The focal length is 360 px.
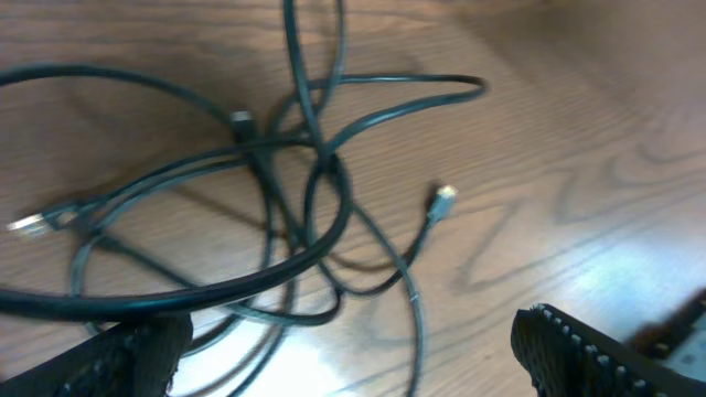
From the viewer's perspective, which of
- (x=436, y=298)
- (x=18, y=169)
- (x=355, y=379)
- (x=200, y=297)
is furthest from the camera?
(x=436, y=298)

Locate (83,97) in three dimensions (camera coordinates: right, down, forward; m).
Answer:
(-0.168, -0.062, 0.218)

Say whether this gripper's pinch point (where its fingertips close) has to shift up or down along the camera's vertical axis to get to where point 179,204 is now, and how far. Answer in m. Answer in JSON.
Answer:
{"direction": "up", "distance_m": 0.030}

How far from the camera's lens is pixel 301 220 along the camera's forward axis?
26.1 cm

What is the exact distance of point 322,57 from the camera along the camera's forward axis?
0.28m

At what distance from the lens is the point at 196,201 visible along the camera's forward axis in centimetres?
23.6

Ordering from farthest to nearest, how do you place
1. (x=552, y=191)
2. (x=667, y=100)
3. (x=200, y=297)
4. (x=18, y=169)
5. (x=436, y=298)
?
(x=667, y=100) → (x=552, y=191) → (x=436, y=298) → (x=18, y=169) → (x=200, y=297)

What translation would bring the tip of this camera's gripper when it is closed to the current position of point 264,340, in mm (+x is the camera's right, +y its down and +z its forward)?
(-61, 63, 147)

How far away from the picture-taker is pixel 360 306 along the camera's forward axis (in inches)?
10.69

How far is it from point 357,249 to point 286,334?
0.08m

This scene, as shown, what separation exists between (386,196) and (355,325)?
0.336 feet

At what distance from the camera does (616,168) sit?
16.08 inches

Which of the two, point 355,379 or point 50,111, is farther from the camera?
point 355,379

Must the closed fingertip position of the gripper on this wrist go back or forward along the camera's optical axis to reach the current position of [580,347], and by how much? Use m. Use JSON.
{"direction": "back", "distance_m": 0.022}

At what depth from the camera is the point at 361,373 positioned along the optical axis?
0.873 feet

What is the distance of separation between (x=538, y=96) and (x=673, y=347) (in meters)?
0.31

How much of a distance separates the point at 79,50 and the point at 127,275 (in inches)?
5.63

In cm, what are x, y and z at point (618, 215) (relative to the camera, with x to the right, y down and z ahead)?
(29.7, 1.9, 40.1)

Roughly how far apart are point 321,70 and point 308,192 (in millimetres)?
99

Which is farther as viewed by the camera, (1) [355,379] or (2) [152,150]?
(1) [355,379]

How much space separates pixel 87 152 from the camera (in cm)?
21.6

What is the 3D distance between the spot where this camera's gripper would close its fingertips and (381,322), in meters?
0.19

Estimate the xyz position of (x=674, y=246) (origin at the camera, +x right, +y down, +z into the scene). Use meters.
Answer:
(0.393, 0.059, 0.436)

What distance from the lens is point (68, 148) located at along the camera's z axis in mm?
212

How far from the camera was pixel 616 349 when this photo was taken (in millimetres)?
70

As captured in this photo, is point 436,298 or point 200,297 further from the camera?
point 436,298

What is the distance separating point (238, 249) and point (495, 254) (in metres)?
0.22
